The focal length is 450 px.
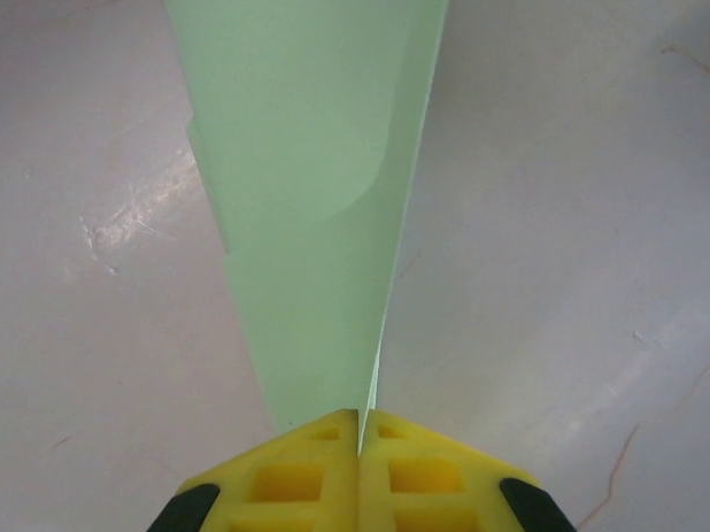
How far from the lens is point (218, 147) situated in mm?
115

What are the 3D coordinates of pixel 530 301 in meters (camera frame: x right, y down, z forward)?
(0.041, 0.008, 0.105)

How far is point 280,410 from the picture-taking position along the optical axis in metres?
0.108

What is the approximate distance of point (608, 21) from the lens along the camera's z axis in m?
0.109

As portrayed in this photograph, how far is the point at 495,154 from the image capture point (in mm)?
109

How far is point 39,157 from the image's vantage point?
12.0cm

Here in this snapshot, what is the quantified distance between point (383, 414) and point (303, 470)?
2.2 cm

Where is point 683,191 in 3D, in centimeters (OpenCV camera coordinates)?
(7.6, -1.7, 10.4)

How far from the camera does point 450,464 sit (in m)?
0.070

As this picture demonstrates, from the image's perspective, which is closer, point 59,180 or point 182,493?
point 182,493

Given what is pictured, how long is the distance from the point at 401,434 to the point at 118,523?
0.261 ft

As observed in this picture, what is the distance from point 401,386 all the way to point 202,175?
0.072m

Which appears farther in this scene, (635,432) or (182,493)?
(635,432)

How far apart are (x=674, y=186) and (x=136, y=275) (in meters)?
0.132

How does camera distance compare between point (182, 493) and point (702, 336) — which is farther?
point (702, 336)

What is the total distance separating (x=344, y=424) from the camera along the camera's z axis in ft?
0.273

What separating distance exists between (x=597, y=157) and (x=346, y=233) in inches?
2.45

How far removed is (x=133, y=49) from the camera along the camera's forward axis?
0.395 feet

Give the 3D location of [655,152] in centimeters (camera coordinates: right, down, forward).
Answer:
(7.0, -2.7, 10.5)

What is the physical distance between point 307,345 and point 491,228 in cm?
5.2

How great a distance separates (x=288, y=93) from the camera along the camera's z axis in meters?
0.115
